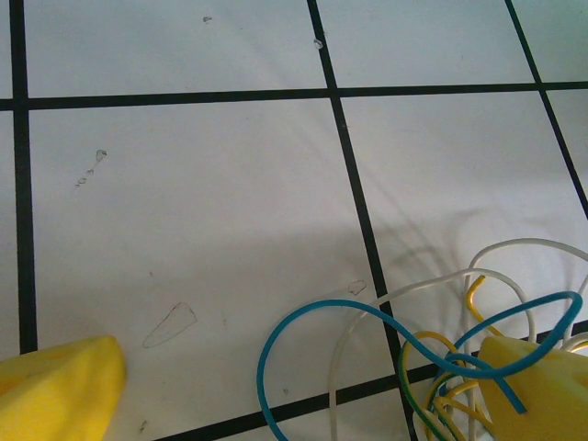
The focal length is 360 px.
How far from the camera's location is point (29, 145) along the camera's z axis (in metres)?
0.104

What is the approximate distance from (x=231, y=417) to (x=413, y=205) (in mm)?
89

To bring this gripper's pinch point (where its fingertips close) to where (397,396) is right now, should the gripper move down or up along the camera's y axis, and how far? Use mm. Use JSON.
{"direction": "down", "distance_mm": 19}

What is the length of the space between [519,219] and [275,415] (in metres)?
0.114

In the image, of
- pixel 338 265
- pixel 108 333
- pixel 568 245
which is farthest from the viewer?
pixel 568 245

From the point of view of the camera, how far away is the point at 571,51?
0.171m

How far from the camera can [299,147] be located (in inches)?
4.87

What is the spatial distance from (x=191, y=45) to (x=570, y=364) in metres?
0.138

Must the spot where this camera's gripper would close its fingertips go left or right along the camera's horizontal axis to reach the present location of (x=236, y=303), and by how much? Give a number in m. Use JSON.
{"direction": "left", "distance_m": 0.018}

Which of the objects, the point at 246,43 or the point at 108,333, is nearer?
the point at 108,333

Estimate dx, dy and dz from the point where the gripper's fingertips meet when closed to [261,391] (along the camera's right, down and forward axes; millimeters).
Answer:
(-10, 13, 8)

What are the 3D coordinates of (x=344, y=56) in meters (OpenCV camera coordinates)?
(0.020, -0.063, 0.138)

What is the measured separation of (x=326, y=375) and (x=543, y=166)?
12.3 cm

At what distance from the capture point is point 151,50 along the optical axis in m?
0.120

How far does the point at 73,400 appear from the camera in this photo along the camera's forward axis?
7.5 centimetres

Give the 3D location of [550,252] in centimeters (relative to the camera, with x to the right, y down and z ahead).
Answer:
(9.9, 1.1, 13.8)

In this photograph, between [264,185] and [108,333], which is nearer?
[108,333]

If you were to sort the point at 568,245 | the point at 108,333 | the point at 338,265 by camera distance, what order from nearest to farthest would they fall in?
the point at 108,333 < the point at 338,265 < the point at 568,245

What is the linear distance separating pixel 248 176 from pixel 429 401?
0.296 ft

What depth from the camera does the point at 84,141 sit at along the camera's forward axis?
10.7 centimetres

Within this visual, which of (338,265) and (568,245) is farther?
(568,245)

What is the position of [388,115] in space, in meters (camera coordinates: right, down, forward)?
(0.036, -0.040, 0.136)

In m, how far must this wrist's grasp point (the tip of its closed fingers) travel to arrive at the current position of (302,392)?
0.018

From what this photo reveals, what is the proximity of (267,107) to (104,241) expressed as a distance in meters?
0.067

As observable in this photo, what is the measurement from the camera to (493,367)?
0.088m

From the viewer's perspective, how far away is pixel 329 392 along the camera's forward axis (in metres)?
0.106

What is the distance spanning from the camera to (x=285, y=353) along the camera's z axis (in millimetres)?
106
